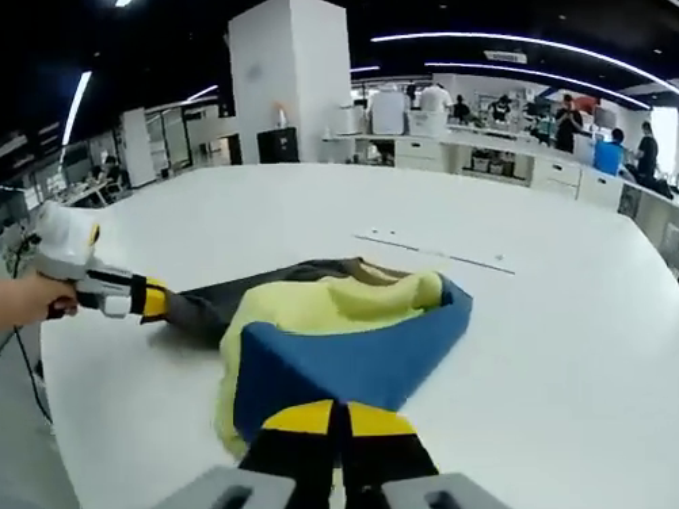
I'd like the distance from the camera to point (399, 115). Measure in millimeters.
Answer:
2143 millimeters
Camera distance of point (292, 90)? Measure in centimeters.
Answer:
239 centimeters
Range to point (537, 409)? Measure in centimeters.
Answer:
19 centimeters
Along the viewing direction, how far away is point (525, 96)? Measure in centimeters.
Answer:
460 centimeters
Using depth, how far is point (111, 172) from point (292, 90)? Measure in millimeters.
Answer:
4098 millimeters
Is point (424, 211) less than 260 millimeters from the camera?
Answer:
No
